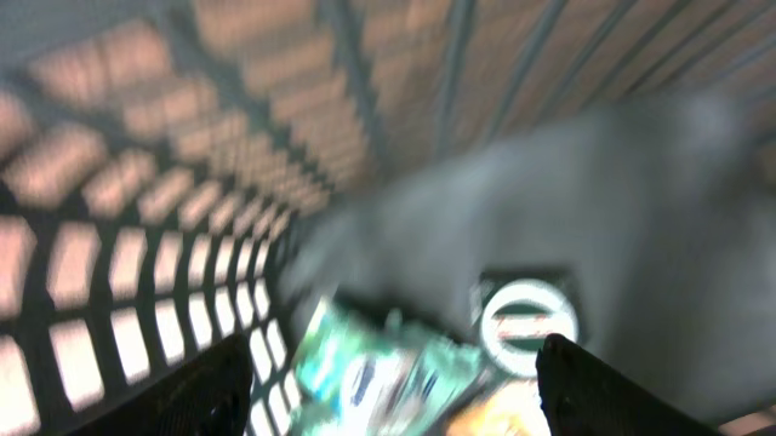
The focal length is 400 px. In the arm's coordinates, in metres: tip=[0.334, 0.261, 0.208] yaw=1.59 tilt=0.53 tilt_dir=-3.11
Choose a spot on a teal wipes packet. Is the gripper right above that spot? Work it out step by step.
Teal wipes packet: pixel (386, 377)
Spot straight below the gripper: (391, 284)
Gap right in the image ≈ -0.002 m
Gap up in the image ≈ -0.050 m
Image right, in the arm's axes = (cos(yaw), sin(yaw)) = (cos(1.59), sin(1.59)) = (-0.019, 1.000)
Image up, in the arm's axes = (-sin(yaw), cos(yaw)) = (-1.000, -0.019)
Move = gap right · image right + gap up · image up = -0.002 · (-0.019, 1.000) + (-0.050) · (-1.000, -0.019) = (0.050, -0.001) m
Target = tip + move = (0.334, 0.261) + (0.050, -0.001) = (0.384, 0.260) m
Distance to move = √(0.050² + (-0.001)²) = 0.050 m
Lined up (within 0.02 m)? 0.050 ≥ 0.02, so no
